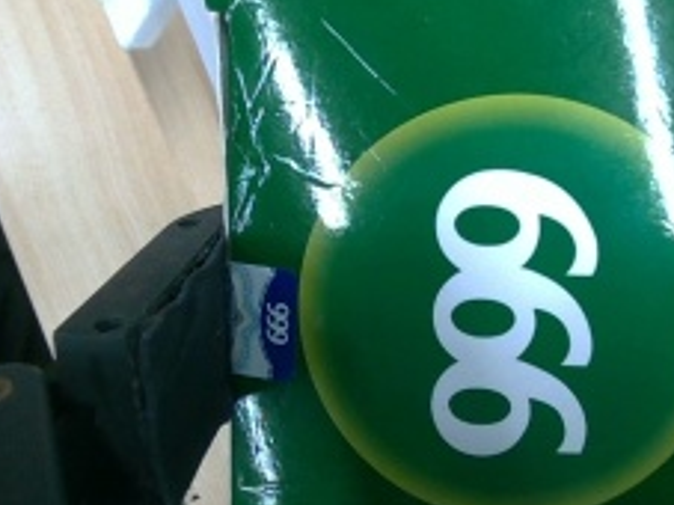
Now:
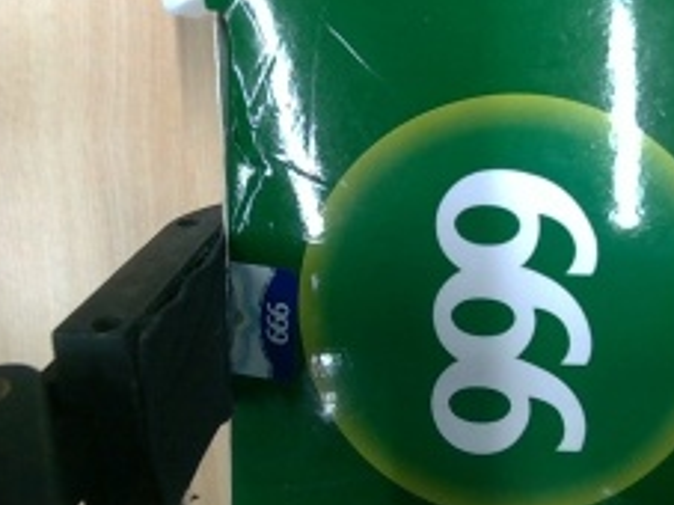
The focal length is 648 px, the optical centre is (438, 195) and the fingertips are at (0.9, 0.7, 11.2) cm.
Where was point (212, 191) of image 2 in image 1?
[212, 192]
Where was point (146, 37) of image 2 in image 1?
[110, 74]
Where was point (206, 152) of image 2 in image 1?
[202, 160]
